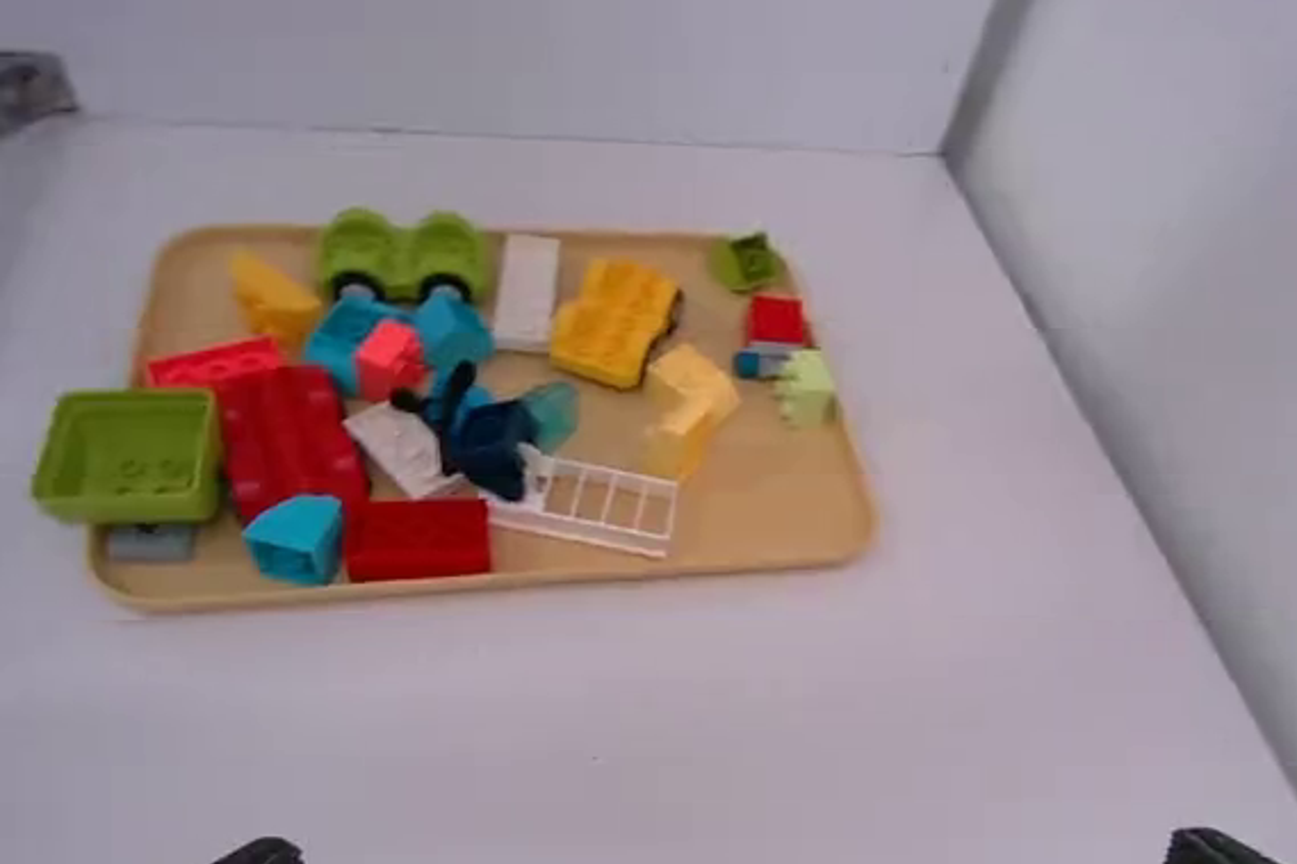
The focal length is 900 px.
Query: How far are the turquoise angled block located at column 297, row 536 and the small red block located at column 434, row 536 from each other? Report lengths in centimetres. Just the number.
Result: 5.7
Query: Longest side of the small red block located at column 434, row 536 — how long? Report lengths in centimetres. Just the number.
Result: 6.4
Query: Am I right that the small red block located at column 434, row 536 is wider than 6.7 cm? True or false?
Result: False
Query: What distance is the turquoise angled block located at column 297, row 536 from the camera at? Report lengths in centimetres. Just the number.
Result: 38.8
